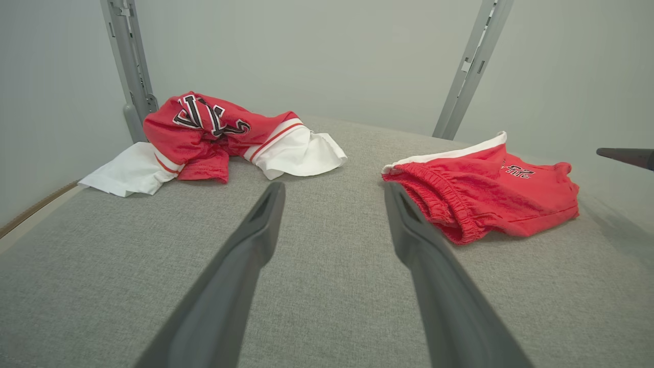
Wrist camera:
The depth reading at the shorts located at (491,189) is 27.2 centimeters.
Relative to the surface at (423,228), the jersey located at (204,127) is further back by 21.2 centimeters.
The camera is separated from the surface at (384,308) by 20.8 centimeters.
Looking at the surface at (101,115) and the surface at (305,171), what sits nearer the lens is the surface at (305,171).
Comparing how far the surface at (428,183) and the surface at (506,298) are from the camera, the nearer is the surface at (506,298).
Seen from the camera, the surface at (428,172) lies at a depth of 28.4 centimeters.
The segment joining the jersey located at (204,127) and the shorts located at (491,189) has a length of 33.3 centimeters.
